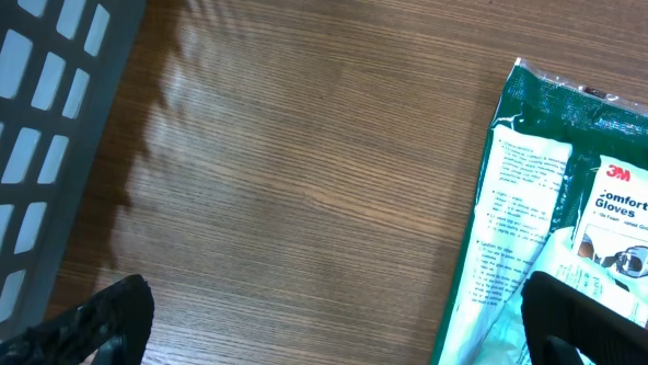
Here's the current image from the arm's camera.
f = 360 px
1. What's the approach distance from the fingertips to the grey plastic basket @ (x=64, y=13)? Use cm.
About 10.9 centimetres along the axis.
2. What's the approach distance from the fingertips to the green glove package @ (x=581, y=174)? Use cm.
About 13.6 centimetres along the axis.
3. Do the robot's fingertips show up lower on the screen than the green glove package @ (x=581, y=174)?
Yes.
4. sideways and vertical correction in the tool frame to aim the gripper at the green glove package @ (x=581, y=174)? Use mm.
The alignment correction needed for the green glove package @ (x=581, y=174) in the end effector's frame is 160 millimetres to the right and 33 millimetres down.
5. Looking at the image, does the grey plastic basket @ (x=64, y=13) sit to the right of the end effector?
no
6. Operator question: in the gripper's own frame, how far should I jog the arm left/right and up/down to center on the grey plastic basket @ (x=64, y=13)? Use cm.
The alignment correction needed for the grey plastic basket @ (x=64, y=13) in the gripper's own frame is 12.8 centimetres to the left and 6.5 centimetres up.
